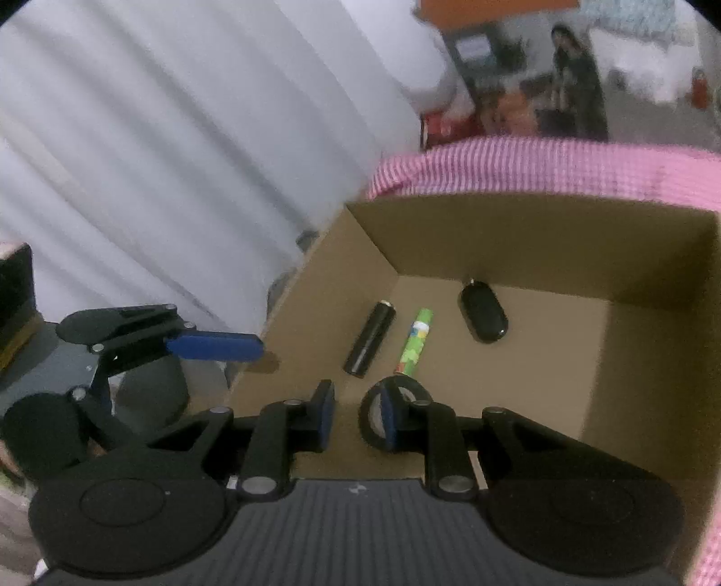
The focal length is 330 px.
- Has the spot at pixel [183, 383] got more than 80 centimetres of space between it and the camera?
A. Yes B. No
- B. No
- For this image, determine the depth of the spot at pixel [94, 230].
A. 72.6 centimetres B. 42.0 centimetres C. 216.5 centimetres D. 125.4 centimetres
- A. 72.6 centimetres
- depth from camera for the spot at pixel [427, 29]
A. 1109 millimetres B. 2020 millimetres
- A. 1109 millimetres
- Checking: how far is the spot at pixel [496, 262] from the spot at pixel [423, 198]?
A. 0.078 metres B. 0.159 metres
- A. 0.078 metres
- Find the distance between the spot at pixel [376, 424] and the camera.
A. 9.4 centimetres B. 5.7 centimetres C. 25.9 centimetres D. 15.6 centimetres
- C. 25.9 centimetres
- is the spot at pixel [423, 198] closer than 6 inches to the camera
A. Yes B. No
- B. No
